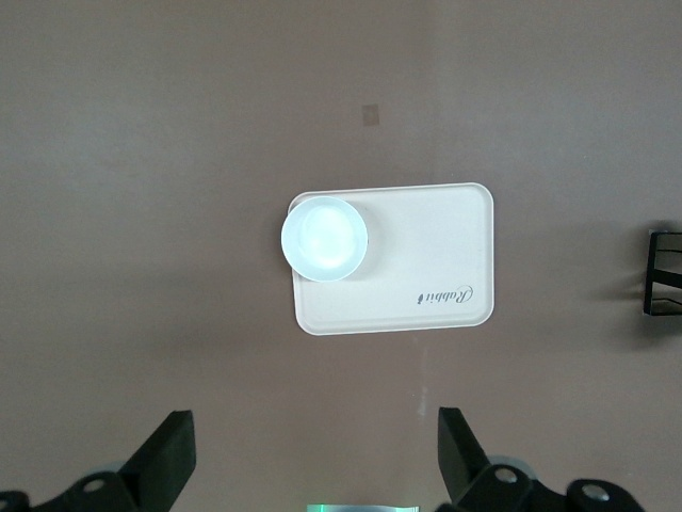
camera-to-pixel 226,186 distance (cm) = 61
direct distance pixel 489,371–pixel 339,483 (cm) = 31
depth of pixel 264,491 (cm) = 69
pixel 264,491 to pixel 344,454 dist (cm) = 15
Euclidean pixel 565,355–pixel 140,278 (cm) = 68
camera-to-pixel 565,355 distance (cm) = 66
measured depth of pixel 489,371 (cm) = 66
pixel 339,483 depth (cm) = 69
